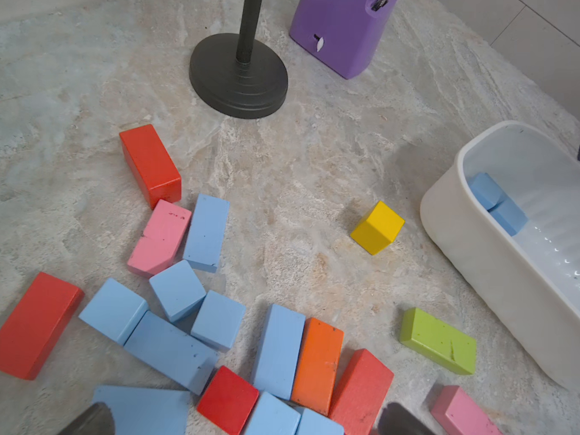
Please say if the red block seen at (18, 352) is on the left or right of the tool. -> The red block seen at (18, 352)? left.
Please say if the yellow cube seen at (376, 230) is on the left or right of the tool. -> The yellow cube seen at (376, 230)? right.
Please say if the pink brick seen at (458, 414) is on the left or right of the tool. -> The pink brick seen at (458, 414)? right.
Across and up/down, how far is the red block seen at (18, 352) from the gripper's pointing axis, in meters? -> To line the gripper up with the red block seen at (18, 352) in its own frame, it should move 0.139 meters left and 0.041 meters down.
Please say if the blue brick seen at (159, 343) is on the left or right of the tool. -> The blue brick seen at (159, 343)? left.
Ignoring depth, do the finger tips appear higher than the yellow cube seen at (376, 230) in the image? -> No.
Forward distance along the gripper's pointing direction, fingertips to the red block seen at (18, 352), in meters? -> I'd say 0.065 meters.
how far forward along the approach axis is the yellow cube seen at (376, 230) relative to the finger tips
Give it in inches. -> I'd say 6.5 inches.
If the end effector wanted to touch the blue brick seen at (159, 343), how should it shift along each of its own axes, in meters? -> The gripper should go 0.059 meters left, 0.049 meters down and 0.081 meters forward.
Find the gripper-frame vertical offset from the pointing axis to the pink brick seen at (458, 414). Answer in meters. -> The TCP, moving up or down in the end effector's frame to center on the pink brick seen at (458, 414), needs to go 0.112 meters down.
